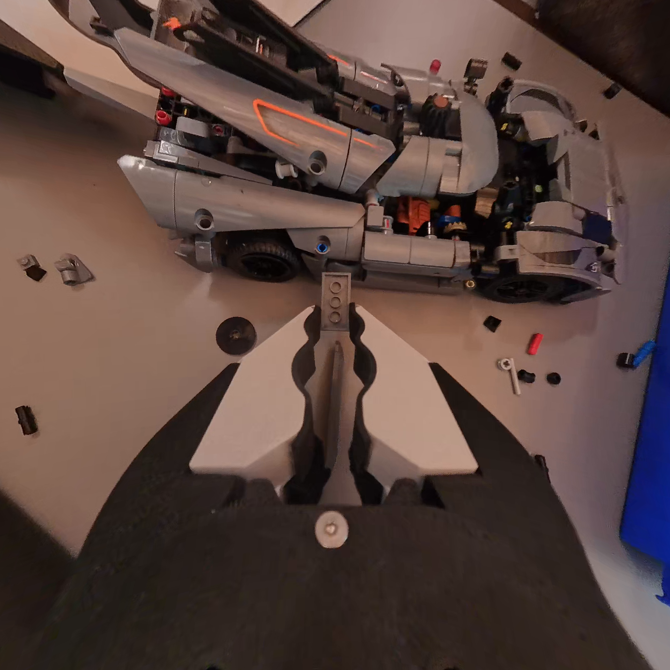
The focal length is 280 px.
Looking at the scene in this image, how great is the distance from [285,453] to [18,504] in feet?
0.624

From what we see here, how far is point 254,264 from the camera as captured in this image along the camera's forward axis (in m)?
0.164

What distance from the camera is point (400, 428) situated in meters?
0.072

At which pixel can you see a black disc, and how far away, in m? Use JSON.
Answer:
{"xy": [235, 335], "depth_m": 0.177}

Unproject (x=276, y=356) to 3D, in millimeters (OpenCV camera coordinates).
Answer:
(-20, 7, 97)

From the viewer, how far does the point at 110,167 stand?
7.58 inches

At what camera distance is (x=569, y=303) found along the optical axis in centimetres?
19.0

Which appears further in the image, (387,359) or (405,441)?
(387,359)

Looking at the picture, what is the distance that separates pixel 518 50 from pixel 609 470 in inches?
13.24

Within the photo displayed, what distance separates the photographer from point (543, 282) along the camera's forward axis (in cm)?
16.2

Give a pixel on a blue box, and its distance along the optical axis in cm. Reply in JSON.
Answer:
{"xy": [649, 453], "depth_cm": 17.3}

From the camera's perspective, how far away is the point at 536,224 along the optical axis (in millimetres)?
150

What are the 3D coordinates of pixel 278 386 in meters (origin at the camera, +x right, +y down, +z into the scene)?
(-0.017, 0.015, 0.085)

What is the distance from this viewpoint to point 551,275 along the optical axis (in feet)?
0.503

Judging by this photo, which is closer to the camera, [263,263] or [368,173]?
[368,173]

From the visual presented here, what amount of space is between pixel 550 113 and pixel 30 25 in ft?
0.873

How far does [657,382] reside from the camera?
186 mm

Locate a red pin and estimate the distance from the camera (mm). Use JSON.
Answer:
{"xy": [534, 343], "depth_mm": 188}

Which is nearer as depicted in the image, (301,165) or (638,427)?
(301,165)
